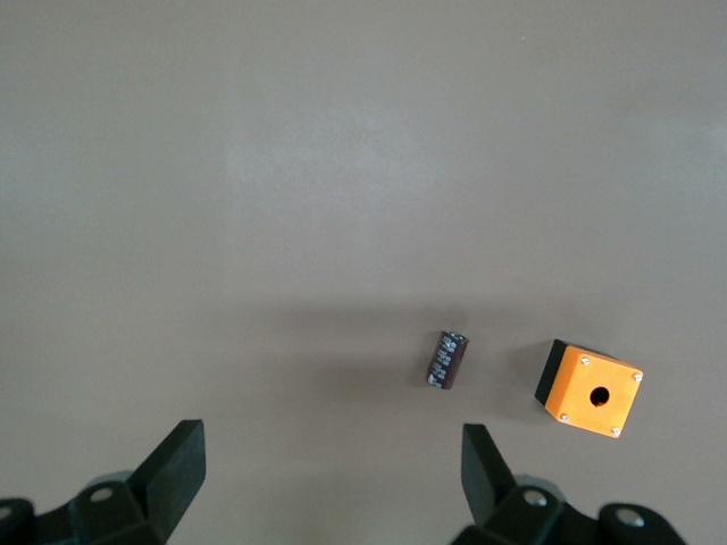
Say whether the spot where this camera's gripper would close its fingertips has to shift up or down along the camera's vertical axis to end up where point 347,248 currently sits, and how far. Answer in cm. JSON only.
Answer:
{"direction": "up", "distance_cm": 9.0}

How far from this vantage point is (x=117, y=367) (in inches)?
20.33

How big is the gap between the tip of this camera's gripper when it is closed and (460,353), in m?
0.349

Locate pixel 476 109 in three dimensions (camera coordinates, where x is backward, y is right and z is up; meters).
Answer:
(-0.486, 0.122, 0.183)

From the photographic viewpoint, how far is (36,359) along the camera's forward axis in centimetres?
51.4

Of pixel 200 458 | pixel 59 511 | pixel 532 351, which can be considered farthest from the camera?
pixel 532 351

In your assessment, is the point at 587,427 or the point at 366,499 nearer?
the point at 587,427

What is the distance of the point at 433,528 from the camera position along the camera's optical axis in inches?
21.35

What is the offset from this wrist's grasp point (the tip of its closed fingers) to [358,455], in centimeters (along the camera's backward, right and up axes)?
(-36.7, 0.1, -16.0)

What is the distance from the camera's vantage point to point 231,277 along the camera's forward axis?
505 mm

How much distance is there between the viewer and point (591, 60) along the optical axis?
48.0cm

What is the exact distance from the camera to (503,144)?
0.490 meters

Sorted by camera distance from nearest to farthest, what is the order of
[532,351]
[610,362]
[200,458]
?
[200,458] → [610,362] → [532,351]

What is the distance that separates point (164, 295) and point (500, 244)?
392mm

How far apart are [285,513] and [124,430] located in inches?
8.67

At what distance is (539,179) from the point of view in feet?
1.623

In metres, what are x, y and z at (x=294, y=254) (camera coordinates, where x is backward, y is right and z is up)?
(-0.503, -0.082, 0.022)

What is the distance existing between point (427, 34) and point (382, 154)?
13.8 cm

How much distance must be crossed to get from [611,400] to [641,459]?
144 mm

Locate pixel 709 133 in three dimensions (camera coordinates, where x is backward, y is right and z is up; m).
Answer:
(-0.490, 0.386, 0.159)

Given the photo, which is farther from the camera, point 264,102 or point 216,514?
point 216,514

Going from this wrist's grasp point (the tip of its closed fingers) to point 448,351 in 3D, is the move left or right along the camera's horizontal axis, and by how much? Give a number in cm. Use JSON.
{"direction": "right", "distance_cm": 10.2}

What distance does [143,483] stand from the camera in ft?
0.372

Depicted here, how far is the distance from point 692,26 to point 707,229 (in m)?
0.224

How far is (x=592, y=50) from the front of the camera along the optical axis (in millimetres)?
479

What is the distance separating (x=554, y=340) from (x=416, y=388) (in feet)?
0.567

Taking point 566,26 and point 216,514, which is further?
point 216,514
